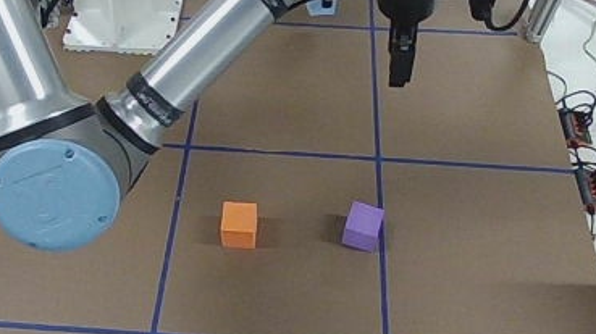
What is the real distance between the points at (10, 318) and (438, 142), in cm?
89.6
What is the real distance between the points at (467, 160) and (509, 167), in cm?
8.5
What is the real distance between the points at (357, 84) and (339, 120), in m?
0.115
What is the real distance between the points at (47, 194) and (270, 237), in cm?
60.3
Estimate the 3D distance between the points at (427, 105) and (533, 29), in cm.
34.2
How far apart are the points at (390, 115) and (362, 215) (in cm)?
30.8
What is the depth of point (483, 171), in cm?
121.6
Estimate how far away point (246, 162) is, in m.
1.229
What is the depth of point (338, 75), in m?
1.375
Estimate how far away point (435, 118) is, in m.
1.303
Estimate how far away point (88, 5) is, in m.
1.460
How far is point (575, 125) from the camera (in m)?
1.380
